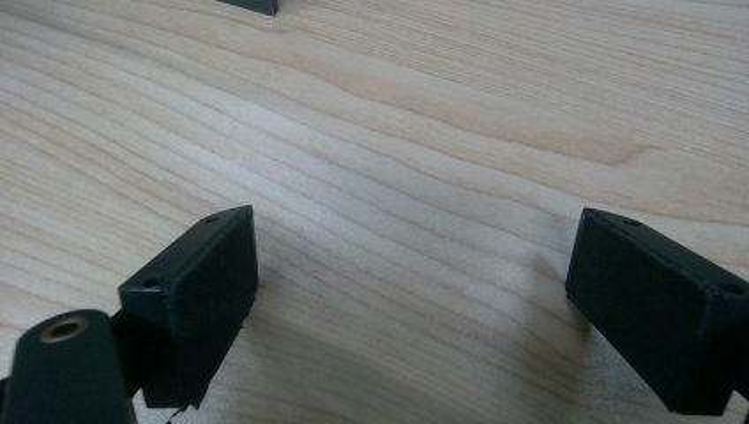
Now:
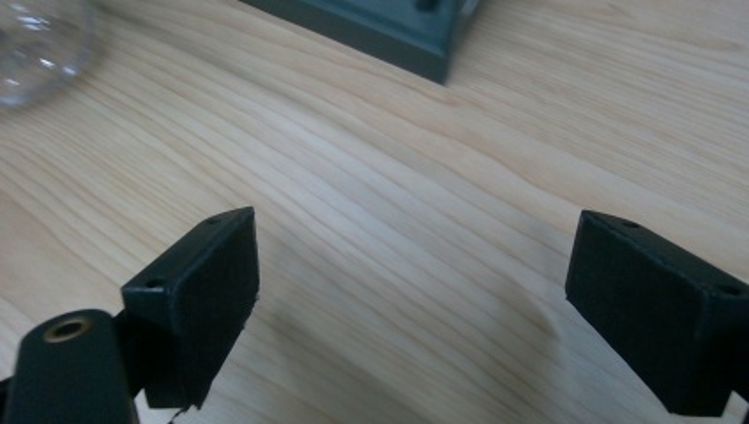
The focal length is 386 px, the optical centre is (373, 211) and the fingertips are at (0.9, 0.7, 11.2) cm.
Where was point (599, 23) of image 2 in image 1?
out of view
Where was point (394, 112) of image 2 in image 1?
[222, 46]
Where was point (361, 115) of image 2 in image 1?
[187, 53]
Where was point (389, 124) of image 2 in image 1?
[216, 58]
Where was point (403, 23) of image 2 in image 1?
out of view
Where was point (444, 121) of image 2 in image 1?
[271, 48]
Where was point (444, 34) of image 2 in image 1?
out of view
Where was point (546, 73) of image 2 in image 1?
out of view
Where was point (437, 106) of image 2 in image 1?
[265, 36]
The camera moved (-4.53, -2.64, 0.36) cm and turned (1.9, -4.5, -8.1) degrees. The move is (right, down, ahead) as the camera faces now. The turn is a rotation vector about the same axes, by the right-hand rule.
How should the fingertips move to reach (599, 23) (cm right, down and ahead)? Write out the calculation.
Match in image 1: out of view, so can't triangulate
Estimated depth ≈ 17.3 cm
Right of the camera ≈ 10.3 cm
Down from the camera ≈ -8.5 cm
Offset = (right, down, depth) - fingertips = (10.3, -8.5, 17.3) - (0.9, 0.7, 11.2) = (9.4, -9.2, 6.1) cm
Between the fingers? no
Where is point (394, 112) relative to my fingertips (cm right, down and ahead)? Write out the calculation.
Match in image 1: (222, 46)
Lens distortion: small
With the camera's turn undone = (222, 46) rotated by (-1.9, 4.5, 8.1) degrees = (280, 48)
Parallax in x = 280 - 394 = -114 px
Pixels from centre = 280 - 373 = -93 px
Depth = (focal length · move right - pixels from centre · move ahead) / parallax = (386 · (-4.53) - (-93) · 0.36) / (-114) = (-1748.58 - (-33.48)) / (-114) = -1715.1 / (-114) = 15.0 cm
Right of the camera = (x - centre x) · depth / focal length = (394 - 373) · 15.0 / 386 = 0.8 cm
Down from the camera = (y - centre y) · depth / focal length = (112 - 211) · 15.0 / 386 = -3.8 cm
Offset = (right, down, depth) - fingertips = (0.8, -3.8, 15.0) - (0.9, 0.7, 11.2) = (-0.1, -4.5, 3.8) cm
Between the fingers? no
